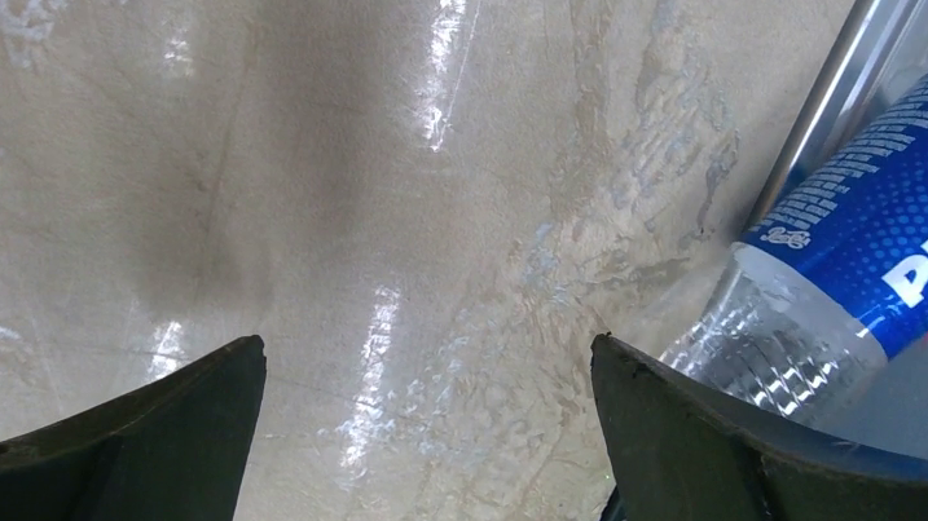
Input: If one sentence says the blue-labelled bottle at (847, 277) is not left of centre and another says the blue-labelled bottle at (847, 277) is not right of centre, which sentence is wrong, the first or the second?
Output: The second.
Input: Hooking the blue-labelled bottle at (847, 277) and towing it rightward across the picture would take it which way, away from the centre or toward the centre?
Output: Away from the centre.
